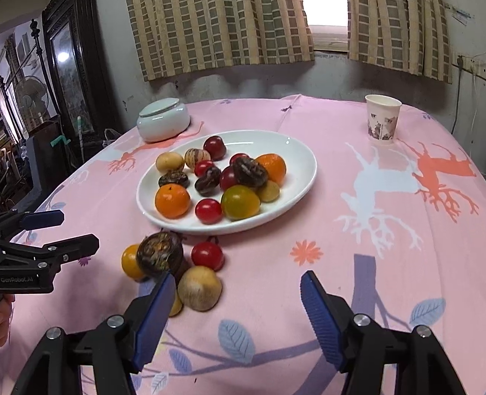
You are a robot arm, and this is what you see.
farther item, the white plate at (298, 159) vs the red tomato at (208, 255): white plate
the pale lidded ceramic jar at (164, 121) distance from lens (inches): 19.8
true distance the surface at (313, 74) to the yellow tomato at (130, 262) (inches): 41.4
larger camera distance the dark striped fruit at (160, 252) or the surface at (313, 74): surface at (313, 74)
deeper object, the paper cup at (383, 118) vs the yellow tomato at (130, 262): paper cup
